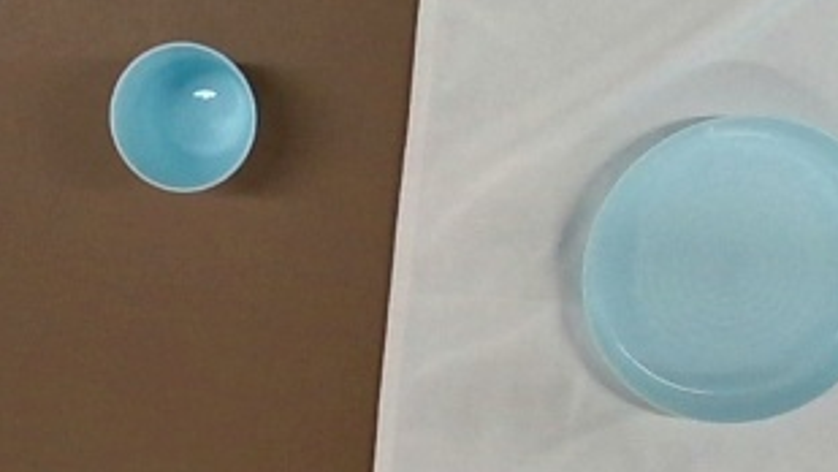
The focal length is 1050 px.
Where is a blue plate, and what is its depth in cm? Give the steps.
Position in the image: (744, 245)
Edges: (740, 118), (740, 419)
Span in pixels = 419 - 118 = 301 px
Actual span: about 18.1 cm
Distance = focal length * actual span / span in pixels = 1050 * 18.1 / 301 = 63.1 cm
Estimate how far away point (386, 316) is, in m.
0.641
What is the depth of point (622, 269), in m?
0.625
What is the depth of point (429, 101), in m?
0.614
